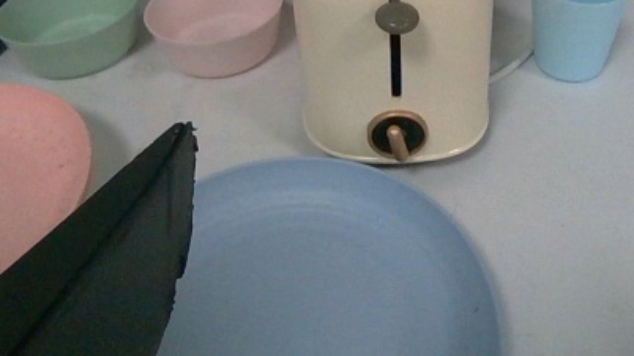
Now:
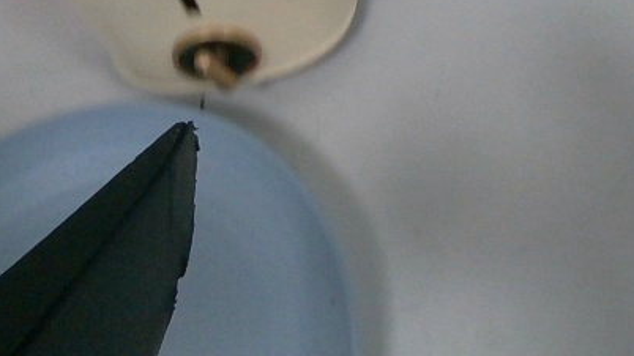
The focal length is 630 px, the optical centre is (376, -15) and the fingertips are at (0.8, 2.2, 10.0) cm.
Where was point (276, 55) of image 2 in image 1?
[435, 144]
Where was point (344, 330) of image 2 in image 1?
[488, 328]
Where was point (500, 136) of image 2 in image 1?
[595, 228]
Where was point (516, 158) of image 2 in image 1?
[607, 244]
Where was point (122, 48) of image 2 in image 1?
[323, 121]
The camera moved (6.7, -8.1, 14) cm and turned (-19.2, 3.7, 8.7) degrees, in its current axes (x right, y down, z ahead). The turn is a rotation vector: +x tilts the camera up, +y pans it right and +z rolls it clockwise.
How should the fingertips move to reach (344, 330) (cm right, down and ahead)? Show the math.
Match in image 1: (488, 328)
Lens distortion: small
Corrected for the turn = (488, 328) rotated by (19.2, -3.7, -8.7) degrees = (466, 73)
Shift in y = 73 - 330 = -257 px
Pixels from centre = 73 - (-15) = 88 px
Depth = (focal length * move down - pixels from centre * move ahead) / shift = (630 * (-8.1) - 88 * 14) / (-257) = (-5103 - 1232) / (-257) = -6335 / (-257) = 24.6 cm
Right of the camera = (x - centre x) * depth / focal length = (344 - 376) * 24.6 / 630 = -1.2 cm
Down from the camera = (y - centre y) * depth / focal length = (330 - (-15)) * 24.6 / 630 = 13.5 cm
From the fingertips = (right, down, depth) - fingertips = (-1.2, 13.5, 24.6) - (0.8, 2.2, 10.0) = (-2.0, 11.3, 14.6) cm
Would the fingertips close on that exact spot? no
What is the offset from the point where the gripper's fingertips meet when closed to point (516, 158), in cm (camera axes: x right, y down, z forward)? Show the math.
Match in image 1: (607, 244)
Lens distortion: small
Corrected for the turn = (607, 244) rotated by (19.2, -3.7, -8.7) degrees = (566, -13)
Shift in y = -13 - 158 = -171 px
Pixels from centre = -13 - (-15) = 2 px
Depth = (focal length * move down - pixels from centre * move ahead) / shift = (630 * (-8.1) - 2 * 14) / (-171) = (-5103 - 28) / (-171) = -5131 / (-171) = 30.0 cm
Right of the camera = (x - centre x) * depth / focal length = (516 - 376) * 30.0 / 630 = 6.7 cm
Down from the camera = (y - centre y) * depth / focal length = (158 - (-15)) * 30.0 / 630 = 8.2 cm
From the fingertips = (right, down, depth) - fingertips = (6.7, 8.2, 30.0) - (0.8, 2.2, 10.0) = (5.9, 6.0, 20.0) cm
Would the fingertips close on that exact spot? no
